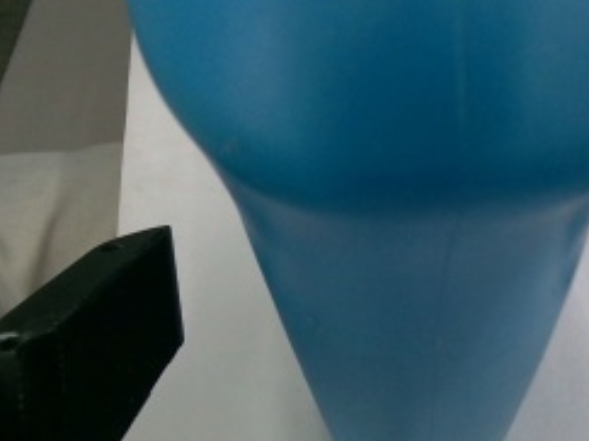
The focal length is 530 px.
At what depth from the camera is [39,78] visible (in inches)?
53.04

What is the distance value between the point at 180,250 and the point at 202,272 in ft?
0.050

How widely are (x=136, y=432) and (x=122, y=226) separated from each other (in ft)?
0.294

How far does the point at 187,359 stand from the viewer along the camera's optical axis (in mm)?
197

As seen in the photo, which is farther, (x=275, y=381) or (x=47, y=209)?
(x=47, y=209)

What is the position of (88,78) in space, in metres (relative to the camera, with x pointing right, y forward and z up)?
(-0.480, 1.322, 0.337)

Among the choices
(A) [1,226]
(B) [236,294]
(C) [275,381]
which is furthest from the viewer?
(A) [1,226]

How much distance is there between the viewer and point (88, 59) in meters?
1.368

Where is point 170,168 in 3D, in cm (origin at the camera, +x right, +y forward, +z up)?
(-5.6, 25.3, 2.4)

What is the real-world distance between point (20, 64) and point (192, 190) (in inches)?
53.40

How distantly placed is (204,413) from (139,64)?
20.0cm

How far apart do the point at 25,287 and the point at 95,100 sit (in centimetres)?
96.6

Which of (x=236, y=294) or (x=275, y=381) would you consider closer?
(x=275, y=381)

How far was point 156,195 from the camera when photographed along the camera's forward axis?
0.245 meters

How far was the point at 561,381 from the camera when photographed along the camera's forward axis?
16.6 centimetres

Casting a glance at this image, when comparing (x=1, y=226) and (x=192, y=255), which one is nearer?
(x=192, y=255)

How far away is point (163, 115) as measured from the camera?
27.6 centimetres

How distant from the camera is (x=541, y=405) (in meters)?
0.163

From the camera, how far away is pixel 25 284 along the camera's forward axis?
0.399 meters

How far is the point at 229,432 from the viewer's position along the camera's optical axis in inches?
7.06

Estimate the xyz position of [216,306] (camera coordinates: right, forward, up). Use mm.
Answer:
(-29, 207, -33)

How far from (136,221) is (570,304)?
18.0 cm

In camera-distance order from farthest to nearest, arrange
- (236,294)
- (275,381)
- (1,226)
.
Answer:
(1,226)
(236,294)
(275,381)
